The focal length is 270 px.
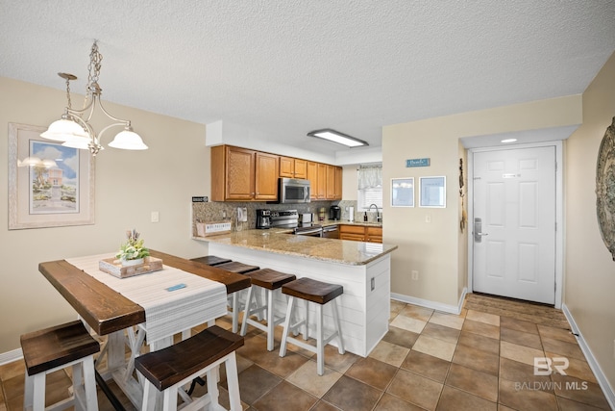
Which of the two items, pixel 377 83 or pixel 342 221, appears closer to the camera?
pixel 377 83

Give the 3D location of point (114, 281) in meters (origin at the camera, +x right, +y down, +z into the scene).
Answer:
(-1.24, 0.49, 1.75)

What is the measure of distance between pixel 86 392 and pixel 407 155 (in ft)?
12.1

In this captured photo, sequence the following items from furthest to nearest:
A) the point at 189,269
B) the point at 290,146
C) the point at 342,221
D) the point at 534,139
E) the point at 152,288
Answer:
the point at 342,221 → the point at 290,146 → the point at 534,139 → the point at 189,269 → the point at 152,288

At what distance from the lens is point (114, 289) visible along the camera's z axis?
5.30 ft

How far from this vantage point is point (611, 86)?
6.26ft

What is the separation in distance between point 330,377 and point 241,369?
2.36ft

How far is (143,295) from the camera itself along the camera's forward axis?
1.52 metres

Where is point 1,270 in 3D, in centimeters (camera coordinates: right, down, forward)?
(-257, 55, 229)

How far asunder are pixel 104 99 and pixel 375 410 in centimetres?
367

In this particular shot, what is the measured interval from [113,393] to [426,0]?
124 inches

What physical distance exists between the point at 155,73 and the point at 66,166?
132 cm

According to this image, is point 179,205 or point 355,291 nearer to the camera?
point 355,291

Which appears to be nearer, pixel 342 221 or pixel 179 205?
pixel 179 205

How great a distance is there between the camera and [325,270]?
8.49 feet

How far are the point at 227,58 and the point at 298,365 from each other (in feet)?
8.15

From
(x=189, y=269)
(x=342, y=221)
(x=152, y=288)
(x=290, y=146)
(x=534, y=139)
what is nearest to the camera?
(x=152, y=288)

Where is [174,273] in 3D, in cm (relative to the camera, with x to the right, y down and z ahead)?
(-95, 49, 194)

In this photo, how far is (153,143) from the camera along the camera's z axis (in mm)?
3238

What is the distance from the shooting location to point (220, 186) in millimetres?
3764

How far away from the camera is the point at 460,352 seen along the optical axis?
2449 mm

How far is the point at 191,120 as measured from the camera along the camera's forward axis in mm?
3588

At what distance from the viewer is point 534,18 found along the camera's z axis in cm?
154
